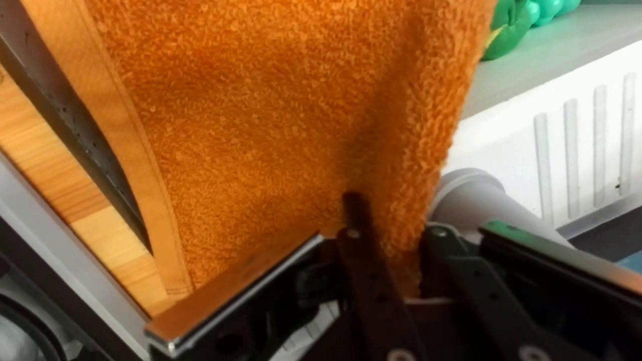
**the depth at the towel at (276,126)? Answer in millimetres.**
150 millimetres

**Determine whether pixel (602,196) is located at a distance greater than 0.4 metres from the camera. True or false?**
False

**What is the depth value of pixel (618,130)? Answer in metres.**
0.205 metres

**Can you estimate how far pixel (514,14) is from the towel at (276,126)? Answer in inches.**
6.4 inches

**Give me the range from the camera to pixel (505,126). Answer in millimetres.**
188 millimetres

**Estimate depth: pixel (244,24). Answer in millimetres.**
132 millimetres

